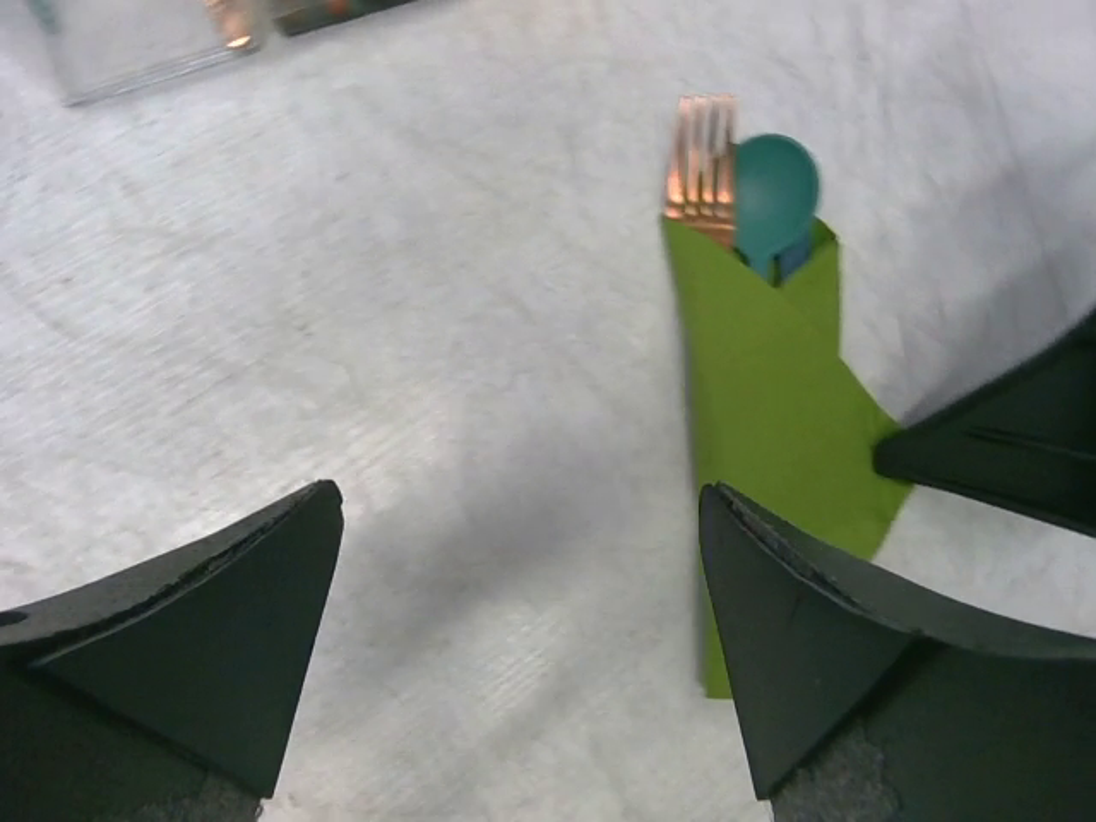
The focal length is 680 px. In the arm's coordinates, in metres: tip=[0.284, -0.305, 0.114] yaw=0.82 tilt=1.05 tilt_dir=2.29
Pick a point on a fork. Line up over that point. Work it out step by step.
Fork: pixel (701, 153)
Where the gripper would land: (487, 507)
Offset right in the image ≈ 0.079 m
Offset up in the image ≈ 0.139 m
Image right, in the arm's axes = (cos(yaw), sin(yaw)) = (cos(0.82), sin(0.82)) = (0.682, 0.731)
Image up, in the arm's axes = (-sin(yaw), cos(yaw)) = (-0.731, 0.682)
Move = offset right * image right + offset up * image up = 0.079 * (0.682, 0.731) + 0.139 * (-0.731, 0.682) = (-0.048, 0.153) m
Target = tip + move = (0.284, -0.305) + (-0.048, 0.153) = (0.236, -0.152) m
Distance to move = sqrt((-0.048)^2 + 0.153^2) = 0.160 m
Lined up before the move (within 0.02 m)? 0.160 >= 0.02, so no
